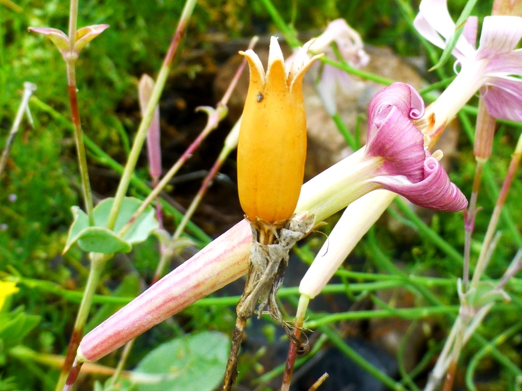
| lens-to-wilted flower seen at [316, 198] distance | 85 millimeters |
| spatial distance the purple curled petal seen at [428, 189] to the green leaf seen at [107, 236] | 47 millimeters |
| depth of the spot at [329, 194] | 85 millimeters |
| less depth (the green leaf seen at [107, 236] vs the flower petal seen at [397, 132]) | the flower petal |
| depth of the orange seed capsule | 76 millimeters |
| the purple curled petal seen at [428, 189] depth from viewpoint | 84 millimeters |
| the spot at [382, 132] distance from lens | 84 millimeters |
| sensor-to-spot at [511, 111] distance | 115 millimeters |
